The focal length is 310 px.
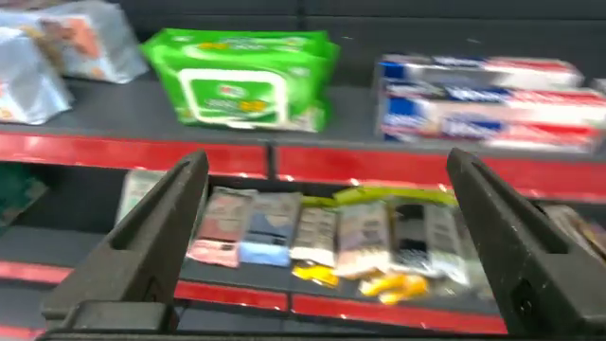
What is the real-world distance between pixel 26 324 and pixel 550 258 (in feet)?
4.381

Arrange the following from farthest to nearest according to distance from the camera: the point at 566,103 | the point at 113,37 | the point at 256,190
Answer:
the point at 256,190 > the point at 113,37 > the point at 566,103

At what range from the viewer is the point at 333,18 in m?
0.540

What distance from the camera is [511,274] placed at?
3.28 inches

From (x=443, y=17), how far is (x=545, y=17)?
16.0cm

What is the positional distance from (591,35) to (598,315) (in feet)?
2.151

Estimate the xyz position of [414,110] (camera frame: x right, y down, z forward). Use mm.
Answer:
(128, -68, 337)

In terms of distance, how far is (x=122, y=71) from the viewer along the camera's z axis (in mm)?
497

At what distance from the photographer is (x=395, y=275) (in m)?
0.619

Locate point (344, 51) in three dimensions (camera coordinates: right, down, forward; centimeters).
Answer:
(8.5, -21.8, 55.8)

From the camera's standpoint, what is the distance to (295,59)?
1.047 ft

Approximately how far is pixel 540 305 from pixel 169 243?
9.5 cm

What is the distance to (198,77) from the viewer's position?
342 millimetres

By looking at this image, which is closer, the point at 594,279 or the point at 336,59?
the point at 594,279

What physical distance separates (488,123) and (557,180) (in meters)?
0.102

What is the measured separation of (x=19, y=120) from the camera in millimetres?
433

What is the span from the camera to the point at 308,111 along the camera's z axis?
0.365 metres

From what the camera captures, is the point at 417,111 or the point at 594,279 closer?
the point at 594,279

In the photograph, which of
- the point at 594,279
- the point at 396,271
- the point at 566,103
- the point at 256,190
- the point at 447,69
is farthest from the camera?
the point at 256,190

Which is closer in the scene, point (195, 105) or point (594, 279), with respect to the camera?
point (594, 279)

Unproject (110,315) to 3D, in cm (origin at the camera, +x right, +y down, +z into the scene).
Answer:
(-3.6, 2.8, 6.0)

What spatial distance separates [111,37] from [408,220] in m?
0.628

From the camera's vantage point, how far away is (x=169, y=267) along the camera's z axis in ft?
0.293
